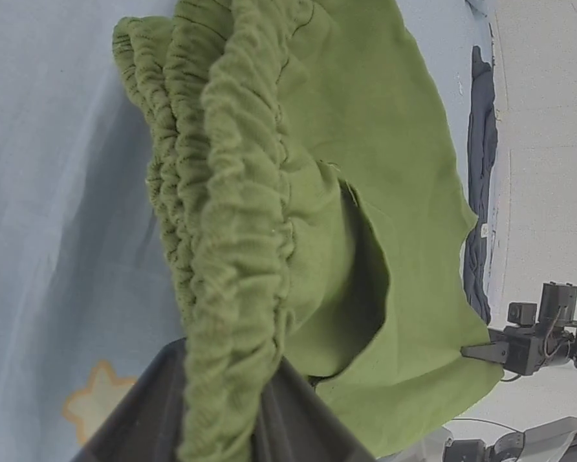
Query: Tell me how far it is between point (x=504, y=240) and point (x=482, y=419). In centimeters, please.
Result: 50.3 cm
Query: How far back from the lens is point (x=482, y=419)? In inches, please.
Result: 33.3 in
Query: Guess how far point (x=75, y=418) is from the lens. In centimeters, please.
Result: 10.3 cm
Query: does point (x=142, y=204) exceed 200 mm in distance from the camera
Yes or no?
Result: no
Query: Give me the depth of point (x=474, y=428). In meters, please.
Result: 0.863 m
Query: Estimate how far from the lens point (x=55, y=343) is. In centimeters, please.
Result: 9.5 cm
